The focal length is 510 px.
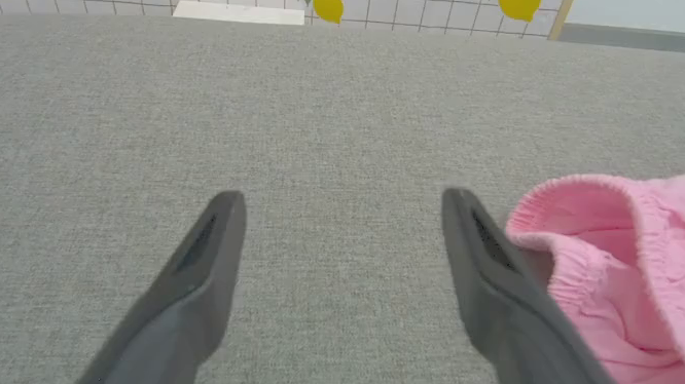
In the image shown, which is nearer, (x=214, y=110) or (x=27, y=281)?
(x=27, y=281)

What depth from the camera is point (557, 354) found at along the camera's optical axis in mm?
71

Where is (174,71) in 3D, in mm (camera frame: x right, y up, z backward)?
(-102, 74, -301)

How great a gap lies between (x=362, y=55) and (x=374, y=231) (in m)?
0.154

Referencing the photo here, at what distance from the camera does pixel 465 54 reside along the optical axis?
350mm

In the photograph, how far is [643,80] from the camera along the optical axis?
35.1cm

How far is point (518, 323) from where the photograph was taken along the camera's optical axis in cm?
7.7

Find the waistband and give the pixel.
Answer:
(654, 269)

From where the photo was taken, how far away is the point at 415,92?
0.307 meters

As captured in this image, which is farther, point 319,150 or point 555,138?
point 555,138

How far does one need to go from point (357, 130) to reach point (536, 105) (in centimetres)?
11.7

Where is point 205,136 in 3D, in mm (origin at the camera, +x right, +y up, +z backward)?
(-71, 29, -260)

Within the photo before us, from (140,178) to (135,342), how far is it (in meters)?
0.178

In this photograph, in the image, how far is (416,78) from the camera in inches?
12.53

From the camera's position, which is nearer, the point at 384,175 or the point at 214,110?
the point at 384,175

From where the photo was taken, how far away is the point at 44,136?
0.824 ft

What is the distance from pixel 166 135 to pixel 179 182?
1.44 inches

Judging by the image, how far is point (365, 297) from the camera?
20.1 cm
